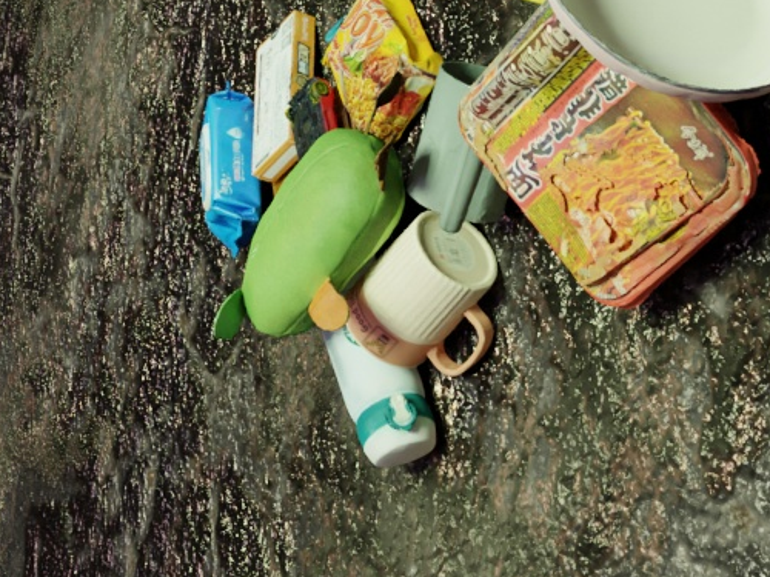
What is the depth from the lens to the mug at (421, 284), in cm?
111.3
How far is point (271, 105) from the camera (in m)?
1.329
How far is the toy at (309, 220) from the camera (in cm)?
112.6
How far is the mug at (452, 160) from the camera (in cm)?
106.5
